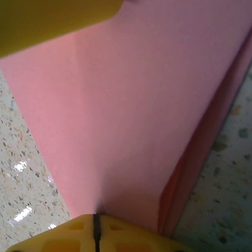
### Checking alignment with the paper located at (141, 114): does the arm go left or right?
right

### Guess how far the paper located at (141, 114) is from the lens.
2.6 inches

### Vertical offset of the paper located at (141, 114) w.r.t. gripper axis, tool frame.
up: 2.0 inches

